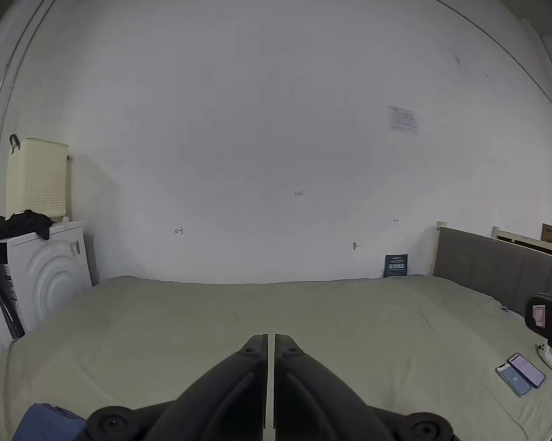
what depth is the point at column 291, row 151 at

Close to 44.1 in.

How far are the point at column 452, row 209 and the point at column 291, row 151 from each other?

About 46.1 in apart.

Say the depth of the point at column 137, row 162.

Close to 41.6 in.

need distance the point at column 174, row 108 to the point at column 208, row 240

Best guess: 30.1 in.

Could you estimate how far the point at column 314, row 257 is from the camera?

Roughly 46.2 in.

For this image, determine the depth of the point at column 174, row 108.

It's about 41.3 in away.

